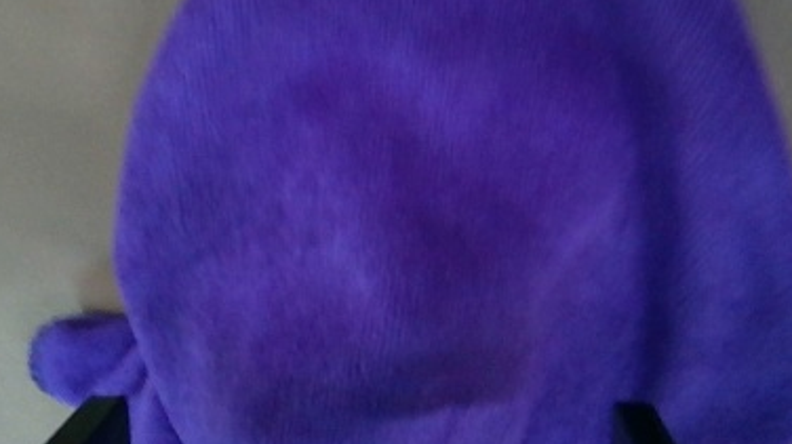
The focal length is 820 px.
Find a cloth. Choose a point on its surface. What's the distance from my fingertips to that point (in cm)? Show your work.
Where the fingertips would meet: pixel (379, 417), depth ≈ 16.4 cm
Cloth: pixel (462, 192), depth ≈ 15.6 cm
Forward = object depth − fingertip depth = 15.6 − 16.4 = -0.8 cm
Right of the fingertips ≈ 1.6 cm
Down from the fingertips ≈ -4.6 cm
Distance = √(forward² + right² + down²) = √((-0.8)² + 1.6² + (-4.6)²) = 4.9 cm
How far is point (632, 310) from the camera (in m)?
0.17
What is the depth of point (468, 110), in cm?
15.3
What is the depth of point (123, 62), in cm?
17.2
